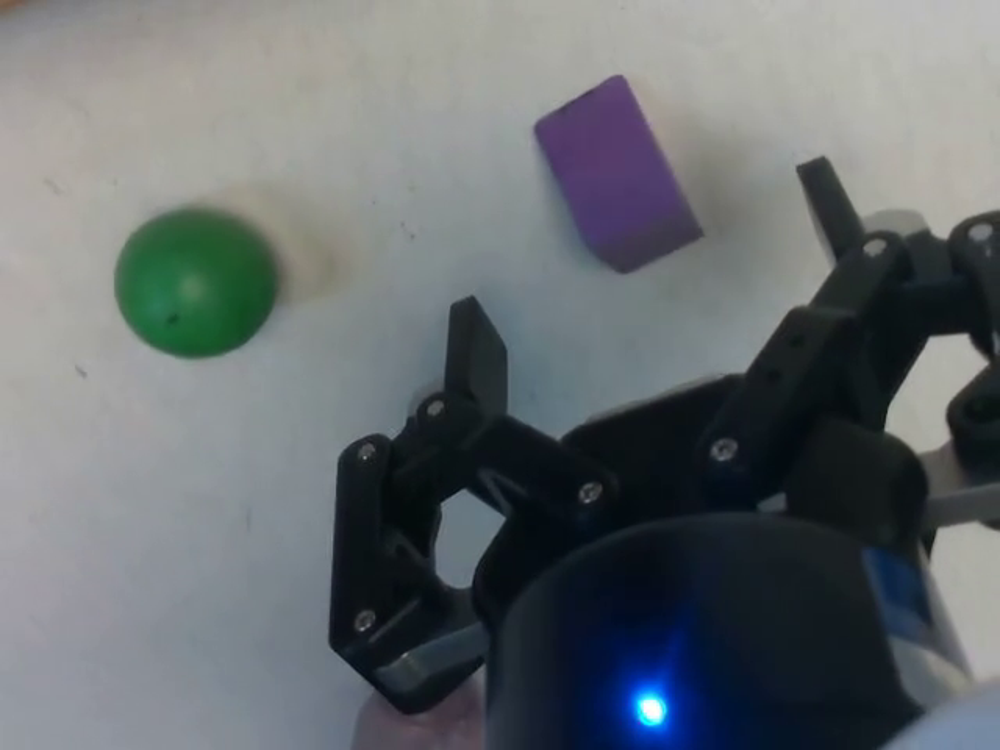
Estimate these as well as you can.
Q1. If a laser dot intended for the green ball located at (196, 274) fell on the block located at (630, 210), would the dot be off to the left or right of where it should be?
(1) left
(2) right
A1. 2

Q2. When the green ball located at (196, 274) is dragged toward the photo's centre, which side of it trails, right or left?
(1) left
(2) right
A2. 1

